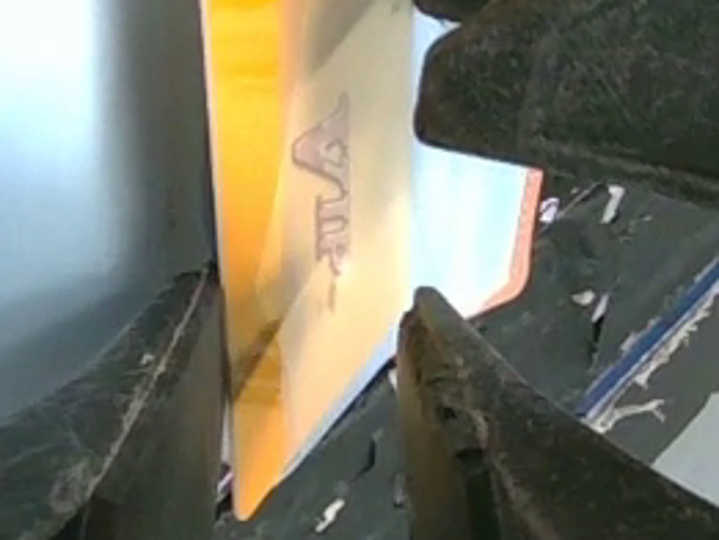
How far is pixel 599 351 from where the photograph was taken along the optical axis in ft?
0.978

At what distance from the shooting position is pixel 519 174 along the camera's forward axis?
21.0cm

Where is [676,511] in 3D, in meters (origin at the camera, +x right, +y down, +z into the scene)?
(0.020, 0.015, 0.079)

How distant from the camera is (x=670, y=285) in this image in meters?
0.314

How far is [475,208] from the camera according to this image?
0.203 meters

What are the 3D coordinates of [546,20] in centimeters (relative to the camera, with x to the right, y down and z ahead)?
(2.0, -2.6, 12.5)

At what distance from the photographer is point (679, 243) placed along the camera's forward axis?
307 millimetres

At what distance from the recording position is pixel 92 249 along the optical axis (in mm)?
140

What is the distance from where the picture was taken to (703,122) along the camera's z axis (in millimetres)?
130

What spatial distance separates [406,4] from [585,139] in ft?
0.144

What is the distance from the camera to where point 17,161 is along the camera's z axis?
0.125 m

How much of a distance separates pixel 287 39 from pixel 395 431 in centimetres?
12.1

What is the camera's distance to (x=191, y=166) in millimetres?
150

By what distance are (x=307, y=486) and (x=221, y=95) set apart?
11.2 centimetres

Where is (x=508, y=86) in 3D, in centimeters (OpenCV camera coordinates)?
(1.6, -2.0, 12.9)

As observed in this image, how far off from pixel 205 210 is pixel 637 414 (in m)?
0.196
